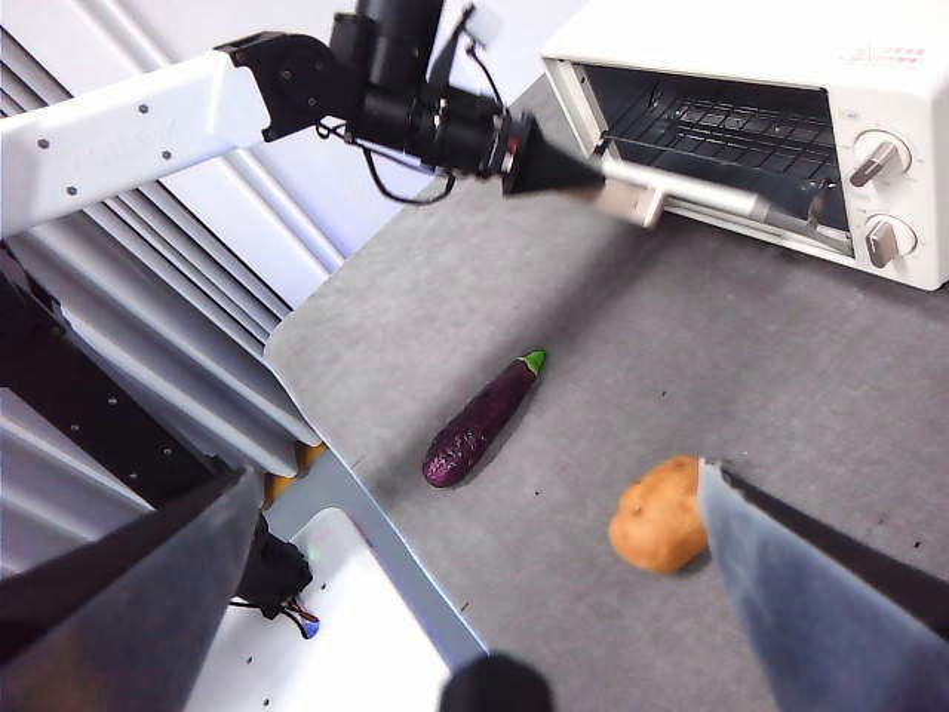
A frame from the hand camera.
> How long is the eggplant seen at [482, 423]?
6.8 inches or so.
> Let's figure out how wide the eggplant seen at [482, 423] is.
Maybe 1.6 inches.
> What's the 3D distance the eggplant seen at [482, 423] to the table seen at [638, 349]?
6.4 inches
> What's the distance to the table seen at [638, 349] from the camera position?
Maybe 24.6 inches.
